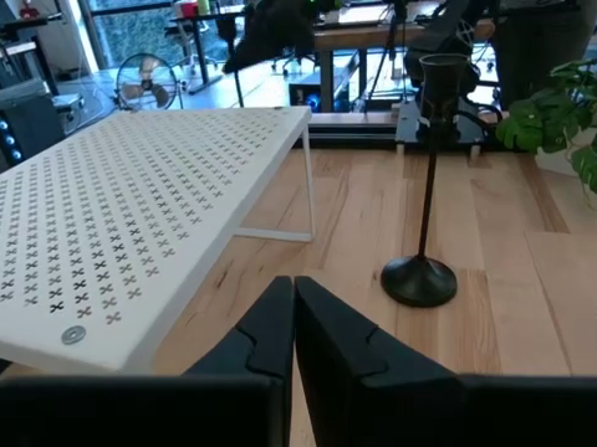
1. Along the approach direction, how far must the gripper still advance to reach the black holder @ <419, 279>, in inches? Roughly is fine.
Only counting the approach direction, the black holder @ <419, 279> is forward of the fingertip plane by 10 in.
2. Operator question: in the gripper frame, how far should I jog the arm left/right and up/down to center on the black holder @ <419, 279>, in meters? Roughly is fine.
In the end effector's frame, pointing the fingers straight at the black holder @ <419, 279> calls for a shift of 0.14 m right and 0.12 m down.
